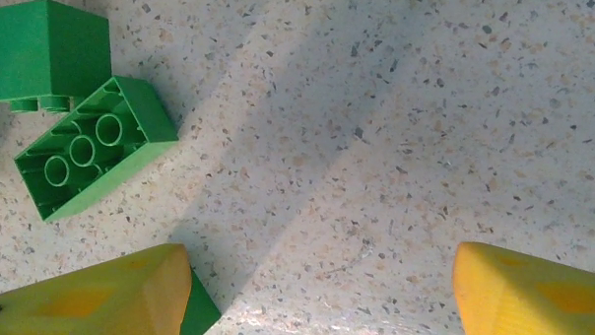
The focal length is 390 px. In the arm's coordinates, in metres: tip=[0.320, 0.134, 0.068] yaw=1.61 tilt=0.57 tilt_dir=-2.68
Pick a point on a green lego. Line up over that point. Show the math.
Green lego: at (119, 128)
Going straight down, the gripper lands at: (357, 217)
Offset right in the picture: about -0.097 m
Offset up in the picture: about 0.035 m
Picture right, in the arm's axes = (cos(yaw), sin(yaw)) = (cos(1.61), sin(1.61)) = (-0.039, 0.999)
Picture up, in the arm's axes = (-sin(yaw), cos(yaw)) = (-0.999, -0.039)
Move = offset right * picture right + offset up * picture up = -0.097 * (-0.039, 0.999) + 0.035 * (-0.999, -0.039) = (-0.031, -0.098) m
New position = tip + move = (0.320, 0.134) + (-0.031, -0.098) = (0.289, 0.036) m
Distance to move = sqrt((-0.031)^2 + (-0.098)^2) = 0.103 m
Lined up already (within 0.02 m)? 0.103 >= 0.02, so no
